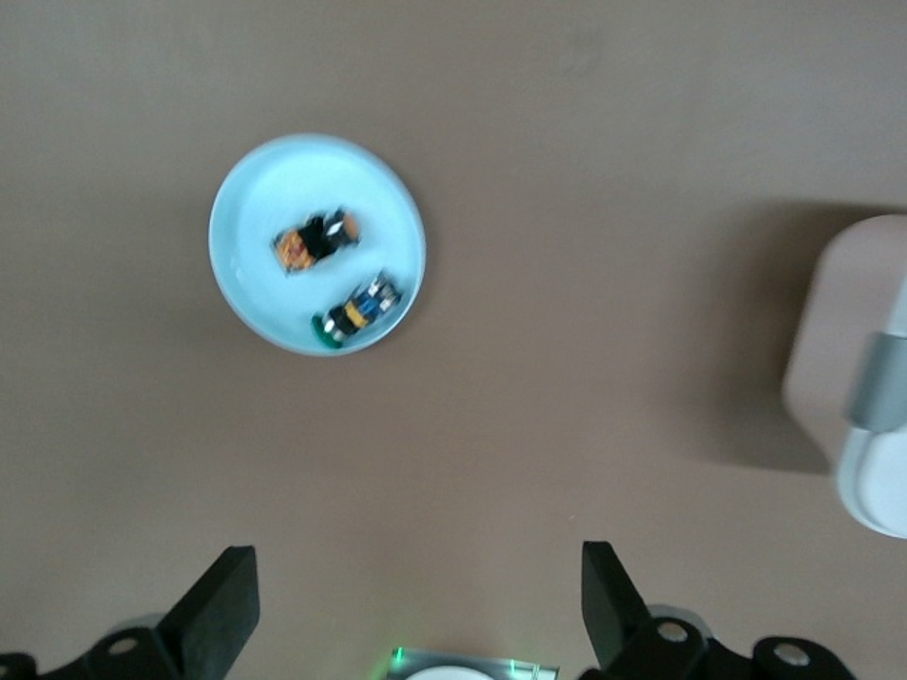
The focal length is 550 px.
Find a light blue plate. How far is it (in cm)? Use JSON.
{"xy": [255, 292], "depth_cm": 49.0}
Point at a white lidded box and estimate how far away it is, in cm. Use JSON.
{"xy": [851, 384], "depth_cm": 37.3}
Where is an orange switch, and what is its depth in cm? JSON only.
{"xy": [313, 241], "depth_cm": 45.0}
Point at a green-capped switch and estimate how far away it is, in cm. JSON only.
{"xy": [357, 310], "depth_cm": 46.0}
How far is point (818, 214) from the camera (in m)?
0.453
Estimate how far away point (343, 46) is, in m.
0.425
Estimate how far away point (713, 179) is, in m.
0.447
